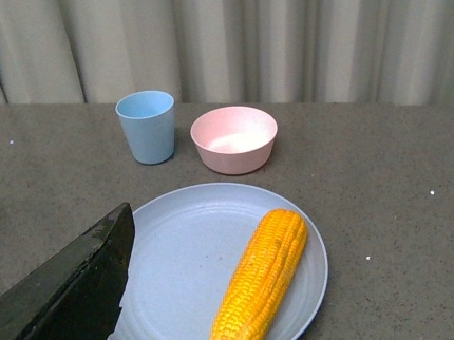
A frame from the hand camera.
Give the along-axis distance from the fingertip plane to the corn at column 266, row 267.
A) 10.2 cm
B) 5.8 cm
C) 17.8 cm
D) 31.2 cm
C)
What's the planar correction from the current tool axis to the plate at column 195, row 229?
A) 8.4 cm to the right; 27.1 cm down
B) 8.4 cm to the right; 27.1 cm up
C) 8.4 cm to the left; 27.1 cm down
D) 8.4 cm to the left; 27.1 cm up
C)
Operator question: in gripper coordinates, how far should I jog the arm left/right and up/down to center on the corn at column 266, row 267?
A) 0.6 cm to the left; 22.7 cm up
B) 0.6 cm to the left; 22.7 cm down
B)
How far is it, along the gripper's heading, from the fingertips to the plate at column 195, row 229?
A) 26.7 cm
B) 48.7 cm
A)
